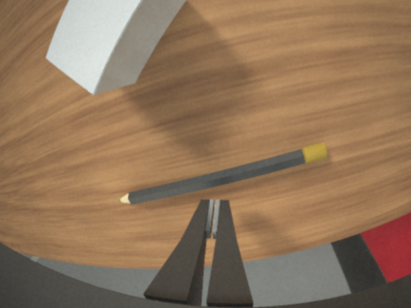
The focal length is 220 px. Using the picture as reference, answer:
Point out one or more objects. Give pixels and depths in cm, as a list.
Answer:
- block [113,22]: 6.6 cm
- pencil [229,175]: 12.1 cm

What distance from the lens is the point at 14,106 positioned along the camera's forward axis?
0.447 feet

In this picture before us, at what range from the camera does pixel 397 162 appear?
111 mm

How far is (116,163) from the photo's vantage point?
0.460 ft

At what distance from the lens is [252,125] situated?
0.382 ft

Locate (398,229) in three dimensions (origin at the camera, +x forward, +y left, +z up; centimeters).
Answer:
(83.7, -109.2, -46.9)

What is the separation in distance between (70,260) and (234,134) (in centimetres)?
25.8

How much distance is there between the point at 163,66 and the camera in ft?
0.360

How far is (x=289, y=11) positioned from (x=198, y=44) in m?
0.052

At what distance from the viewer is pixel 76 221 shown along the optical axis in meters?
0.176

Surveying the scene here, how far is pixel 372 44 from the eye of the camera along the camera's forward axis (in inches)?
3.33

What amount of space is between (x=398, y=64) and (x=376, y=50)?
2.0 cm

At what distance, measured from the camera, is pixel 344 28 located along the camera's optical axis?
0.279 feet

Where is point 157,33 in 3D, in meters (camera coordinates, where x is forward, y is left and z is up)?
(0.094, 0.026, 0.059)

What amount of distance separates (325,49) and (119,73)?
10.4 cm
